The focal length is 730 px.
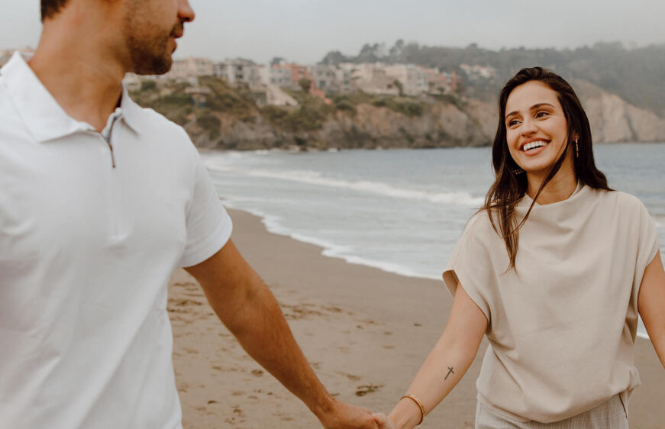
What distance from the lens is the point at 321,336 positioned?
6.68 meters

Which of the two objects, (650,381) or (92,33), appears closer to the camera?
(92,33)

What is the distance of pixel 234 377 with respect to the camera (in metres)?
5.47

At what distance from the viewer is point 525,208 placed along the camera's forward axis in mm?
2616

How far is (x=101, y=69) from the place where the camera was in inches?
61.0

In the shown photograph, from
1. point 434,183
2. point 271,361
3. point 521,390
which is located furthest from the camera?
point 434,183

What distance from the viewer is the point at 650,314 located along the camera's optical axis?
2.50 metres

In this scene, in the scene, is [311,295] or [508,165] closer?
[508,165]

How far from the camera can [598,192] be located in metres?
2.64

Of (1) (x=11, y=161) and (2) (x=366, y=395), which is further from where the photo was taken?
(2) (x=366, y=395)

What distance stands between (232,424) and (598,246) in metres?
2.88

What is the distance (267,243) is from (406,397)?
9871 millimetres

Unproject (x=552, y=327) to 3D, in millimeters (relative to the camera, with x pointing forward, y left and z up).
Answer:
(2457, -739, -379)

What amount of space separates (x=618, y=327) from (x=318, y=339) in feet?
14.3

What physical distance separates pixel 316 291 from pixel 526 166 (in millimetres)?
6123

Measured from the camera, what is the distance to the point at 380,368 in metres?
5.88

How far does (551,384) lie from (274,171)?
1742 inches

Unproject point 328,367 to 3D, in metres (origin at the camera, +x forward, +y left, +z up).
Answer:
(5.85, 0.03, -1.22)

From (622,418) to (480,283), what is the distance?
650 millimetres

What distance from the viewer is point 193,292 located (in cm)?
835

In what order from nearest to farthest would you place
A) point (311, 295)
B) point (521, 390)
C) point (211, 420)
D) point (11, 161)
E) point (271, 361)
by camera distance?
point (11, 161) < point (271, 361) < point (521, 390) < point (211, 420) < point (311, 295)

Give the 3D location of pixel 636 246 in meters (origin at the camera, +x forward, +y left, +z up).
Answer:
(2.51, -1.04, -0.11)

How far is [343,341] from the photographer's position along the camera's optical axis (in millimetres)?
6534
